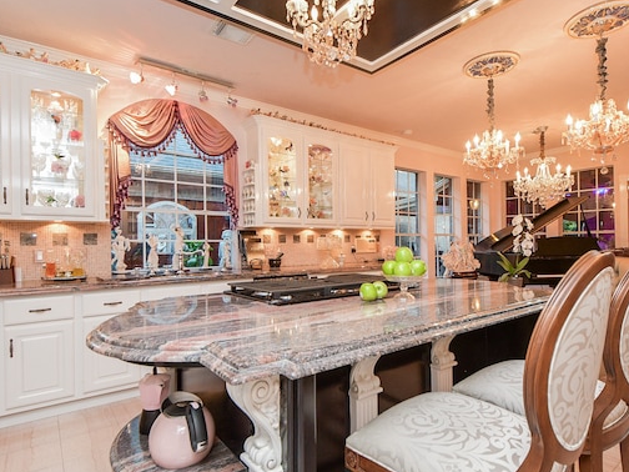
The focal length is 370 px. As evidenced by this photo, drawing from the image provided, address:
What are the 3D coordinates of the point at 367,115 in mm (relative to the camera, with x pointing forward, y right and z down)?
(4898, 692, -1570)

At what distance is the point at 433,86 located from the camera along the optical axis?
402 cm

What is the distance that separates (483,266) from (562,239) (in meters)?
1.56

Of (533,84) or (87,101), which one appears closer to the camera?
(87,101)

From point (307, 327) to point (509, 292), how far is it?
4.10 feet

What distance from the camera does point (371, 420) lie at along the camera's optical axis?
1.24m

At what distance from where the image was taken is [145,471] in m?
1.12

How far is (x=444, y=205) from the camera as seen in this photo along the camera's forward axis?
6.89 meters

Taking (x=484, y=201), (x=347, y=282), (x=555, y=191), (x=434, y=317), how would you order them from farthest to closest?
(x=484, y=201), (x=555, y=191), (x=347, y=282), (x=434, y=317)

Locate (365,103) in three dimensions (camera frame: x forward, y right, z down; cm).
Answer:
(446, 60, -158)

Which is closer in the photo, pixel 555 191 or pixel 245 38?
pixel 245 38

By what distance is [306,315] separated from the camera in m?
1.34

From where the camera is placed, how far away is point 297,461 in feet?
3.13

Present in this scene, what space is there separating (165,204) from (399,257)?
2810mm

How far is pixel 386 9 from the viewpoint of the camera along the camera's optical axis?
2.42 m

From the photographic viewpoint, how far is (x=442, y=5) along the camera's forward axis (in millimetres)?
2315

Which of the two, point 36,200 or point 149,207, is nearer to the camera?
point 36,200

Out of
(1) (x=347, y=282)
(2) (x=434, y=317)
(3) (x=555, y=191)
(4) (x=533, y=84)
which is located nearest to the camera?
(2) (x=434, y=317)

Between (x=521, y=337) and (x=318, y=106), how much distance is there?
11.4 ft

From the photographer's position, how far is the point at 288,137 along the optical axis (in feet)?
14.2

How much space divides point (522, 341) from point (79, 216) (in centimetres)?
336

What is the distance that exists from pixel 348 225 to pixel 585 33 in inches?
114

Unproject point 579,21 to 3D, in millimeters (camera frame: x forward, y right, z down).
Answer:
(2837, 1984, -1598)
